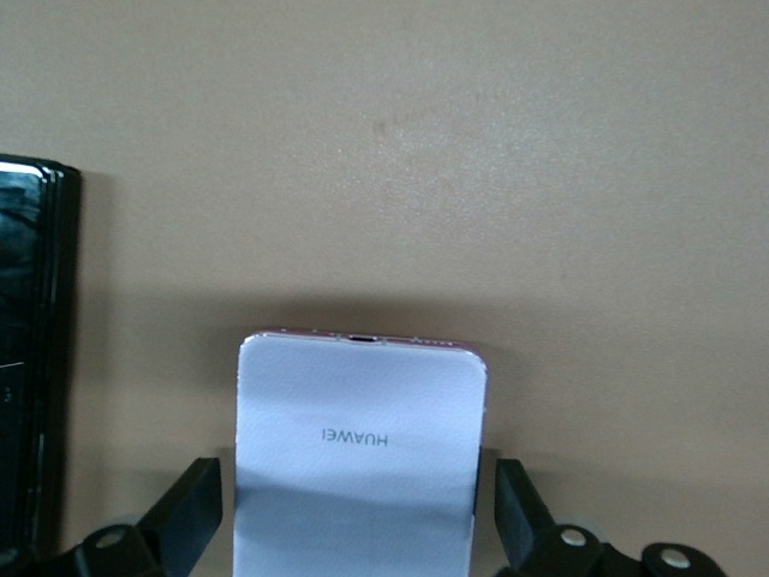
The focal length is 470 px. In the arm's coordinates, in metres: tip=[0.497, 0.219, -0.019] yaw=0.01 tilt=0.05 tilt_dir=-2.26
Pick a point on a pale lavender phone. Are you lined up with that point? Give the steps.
Pale lavender phone: pixel (362, 457)
Spot straight below the gripper: (359, 469)
Offset right in the picture ≈ 0.004 m
Offset up in the picture ≈ 0.017 m
Picture right, in the arm's axes = (cos(yaw), sin(yaw)) = (cos(0.01), sin(0.01)) = (1.000, 0.010)
Picture up, in the arm's axes = (-sin(yaw), cos(yaw)) = (-0.010, 1.000)
Move = offset right · picture right + offset up · picture up = 0.004 · (1.000, 0.010) + 0.017 · (-0.010, 1.000) = (0.004, 0.017) m
Goal = tip + move = (0.497, 0.219) + (0.004, 0.017) = (0.501, 0.236) m
Length of the move = √(0.004² + 0.017²) = 0.017 m
Lined up (within 0.02 m)? 0.017 < 0.02, so yes
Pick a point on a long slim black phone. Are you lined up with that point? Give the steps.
Long slim black phone: pixel (30, 360)
Spot straight below the gripper: (359, 469)
Offset right in the picture ≈ -0.097 m
Offset up in the picture ≈ 0.047 m
Picture right, in the arm's axes = (cos(yaw), sin(yaw)) = (cos(0.01), sin(0.01)) = (1.000, 0.010)
Picture up, in the arm's axes = (-sin(yaw), cos(yaw)) = (-0.010, 1.000)
Move = offset right · picture right + offset up · picture up = -0.097 · (1.000, 0.010) + 0.047 · (-0.010, 1.000) = (-0.097, 0.046) m
Goal = tip + move = (0.497, 0.219) + (-0.097, 0.046) = (0.400, 0.265) m
Length of the move = √((-0.097)² + 0.046²) = 0.107 m
Lined up (within 0.02 m)? 0.107 ≥ 0.02, so no
